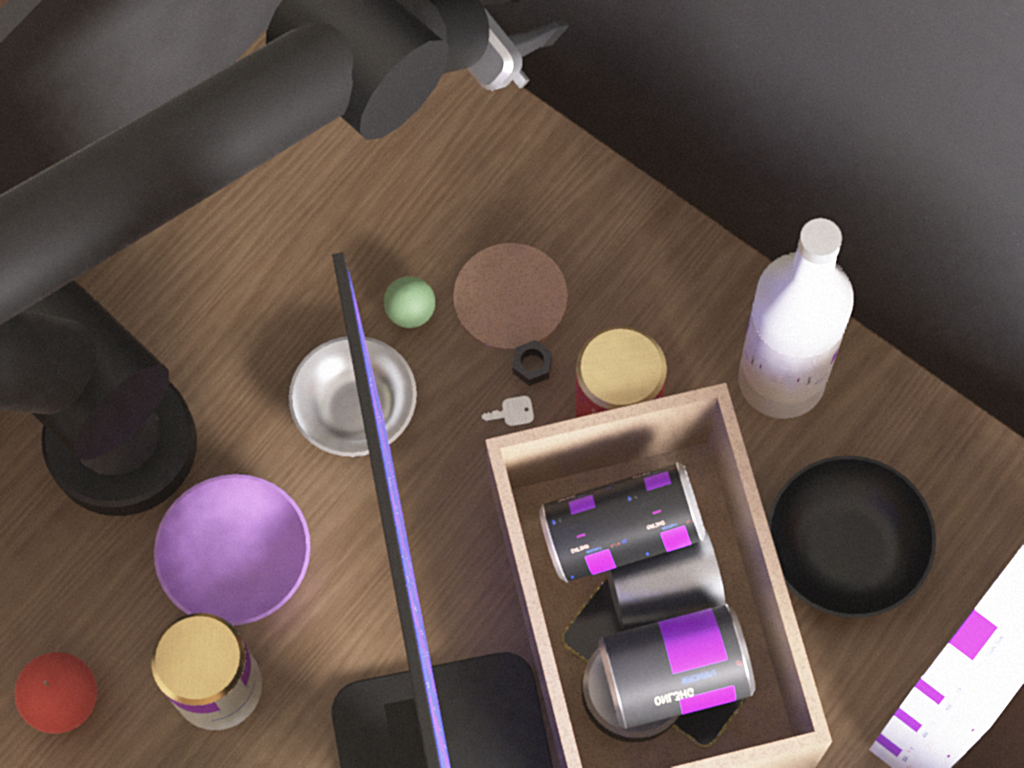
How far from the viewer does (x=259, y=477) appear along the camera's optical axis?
1.864 m

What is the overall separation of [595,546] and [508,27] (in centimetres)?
60.2

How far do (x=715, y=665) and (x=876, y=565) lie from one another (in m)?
0.220

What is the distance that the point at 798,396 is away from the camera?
5.972ft

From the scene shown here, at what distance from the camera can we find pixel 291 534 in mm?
1833

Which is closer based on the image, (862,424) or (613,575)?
(613,575)

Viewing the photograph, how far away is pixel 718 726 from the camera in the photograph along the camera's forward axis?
5.812 ft

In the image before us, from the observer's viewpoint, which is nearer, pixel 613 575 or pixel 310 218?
pixel 613 575

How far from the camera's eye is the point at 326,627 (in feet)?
5.965

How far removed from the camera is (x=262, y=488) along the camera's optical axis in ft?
6.028

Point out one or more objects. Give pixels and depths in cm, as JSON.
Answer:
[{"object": "can", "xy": [618, 371], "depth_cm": 177.3}, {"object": "bowl", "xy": [852, 536], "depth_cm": 183.1}]

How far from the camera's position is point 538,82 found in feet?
7.047

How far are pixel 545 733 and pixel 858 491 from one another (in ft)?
1.101

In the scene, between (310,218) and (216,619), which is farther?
(310,218)

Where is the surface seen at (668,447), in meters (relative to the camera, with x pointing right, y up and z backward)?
(0.133, -0.054, -1.849)

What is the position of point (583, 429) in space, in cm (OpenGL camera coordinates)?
(5.8, -3.7, -174.8)

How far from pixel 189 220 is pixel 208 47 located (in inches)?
6.11

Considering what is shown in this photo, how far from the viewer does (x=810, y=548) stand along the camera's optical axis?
1.828 metres
